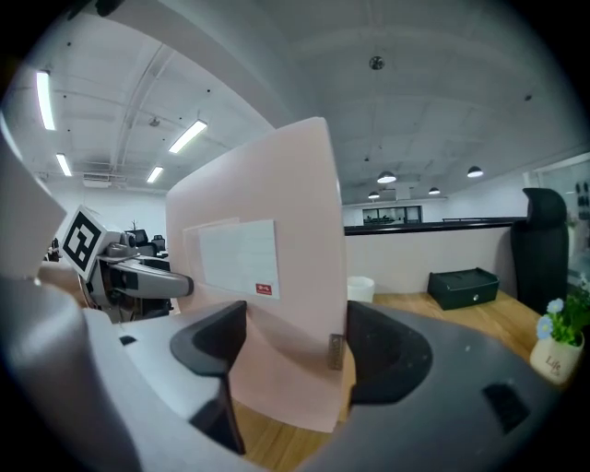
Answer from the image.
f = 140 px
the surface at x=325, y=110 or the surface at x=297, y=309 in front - The surface at x=297, y=309
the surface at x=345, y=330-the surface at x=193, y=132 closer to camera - The surface at x=345, y=330
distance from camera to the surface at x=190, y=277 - 11.7 centimetres
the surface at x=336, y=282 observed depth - 7.1 centimetres
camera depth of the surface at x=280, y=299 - 8.2 centimetres
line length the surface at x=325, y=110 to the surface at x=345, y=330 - 341.4 centimetres
